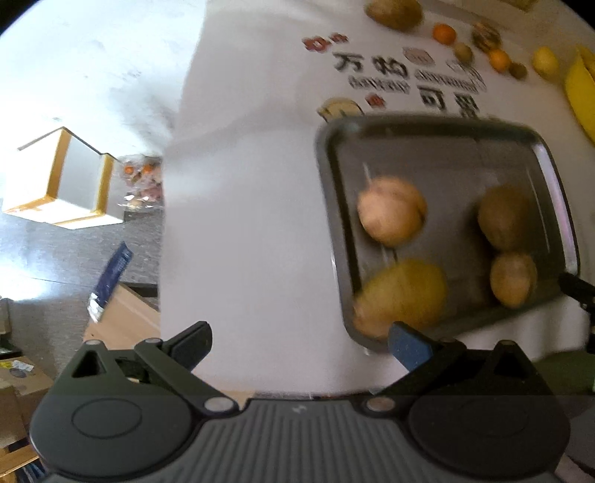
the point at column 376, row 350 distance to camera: 0.198 m
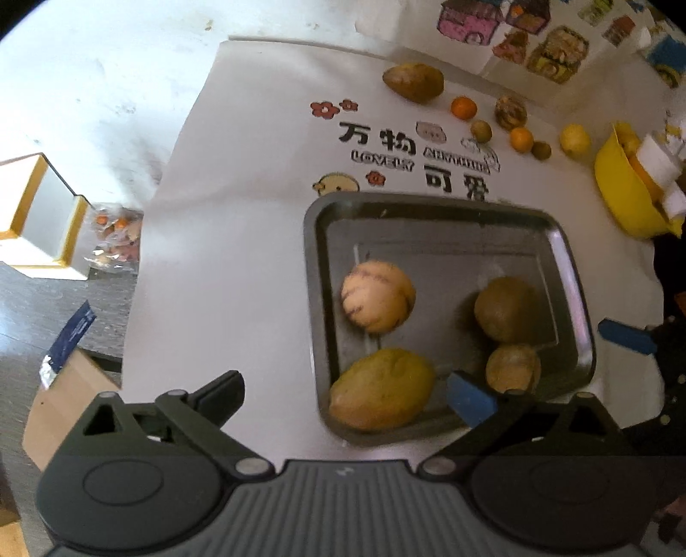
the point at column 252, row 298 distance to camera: 0.237 m
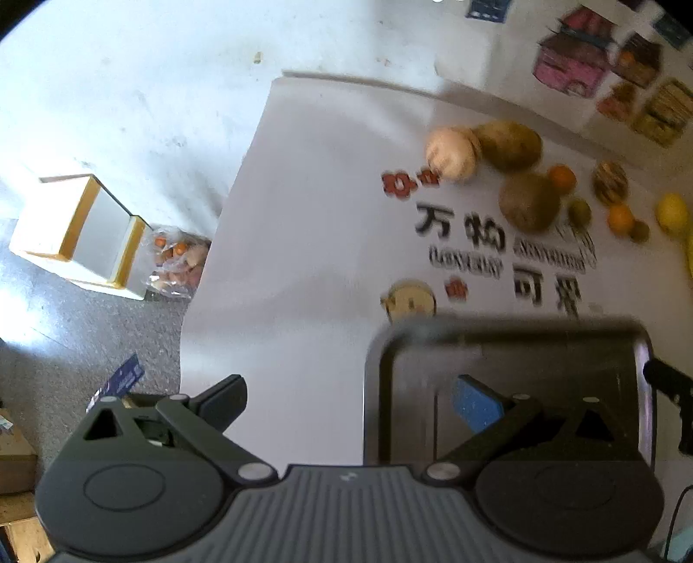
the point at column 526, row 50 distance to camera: 0.206 m
